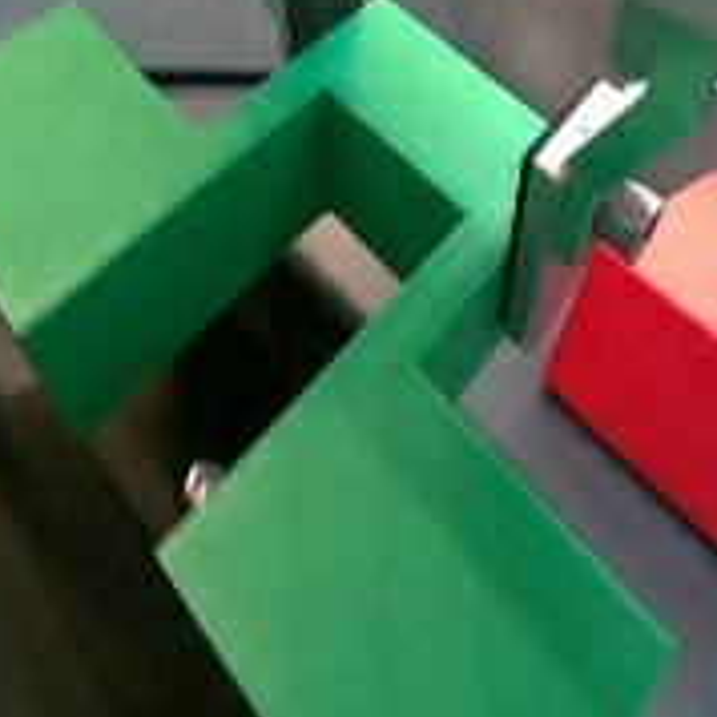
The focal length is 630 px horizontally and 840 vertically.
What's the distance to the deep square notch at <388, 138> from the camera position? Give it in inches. 5.3 in
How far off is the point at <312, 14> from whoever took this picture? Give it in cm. 14.9 cm
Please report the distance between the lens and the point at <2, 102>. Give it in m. 0.136 m
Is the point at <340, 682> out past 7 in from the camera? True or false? False
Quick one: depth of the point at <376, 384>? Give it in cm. 10.7 cm
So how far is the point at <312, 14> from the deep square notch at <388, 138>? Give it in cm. 3.6 cm
